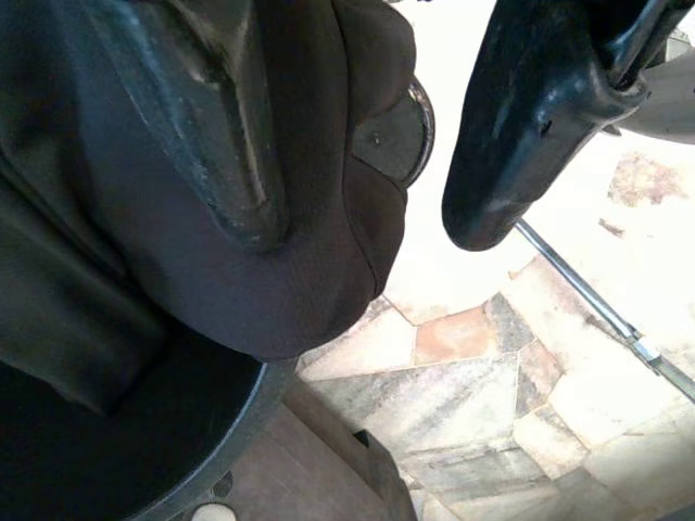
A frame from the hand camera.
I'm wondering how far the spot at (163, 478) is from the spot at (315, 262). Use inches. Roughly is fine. As the crow flies, the spot at (315, 262) to the spot at (163, 478) is 4 inches.
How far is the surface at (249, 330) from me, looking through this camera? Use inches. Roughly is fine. Relative to the camera, the surface at (249, 330) sits at a depth of 5 inches.
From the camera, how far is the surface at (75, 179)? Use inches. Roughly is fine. The camera is separated from the surface at (75, 179) by 4 inches.
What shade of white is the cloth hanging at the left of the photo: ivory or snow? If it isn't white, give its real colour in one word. Black
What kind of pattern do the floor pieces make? Irregular, crazy-paving stone pattern
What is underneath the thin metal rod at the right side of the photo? The stone-tiled floor is underneath the thin metal rod.
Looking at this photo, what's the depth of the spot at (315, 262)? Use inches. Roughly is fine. Measured from the camera, the spot at (315, 262) is 4 inches away.
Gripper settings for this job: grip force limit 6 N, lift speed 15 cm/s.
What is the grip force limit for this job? The grip force limit is 6 N.
